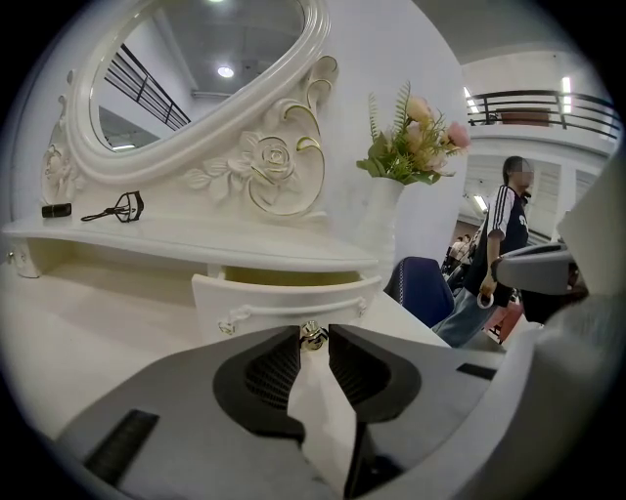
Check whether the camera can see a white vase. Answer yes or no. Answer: yes
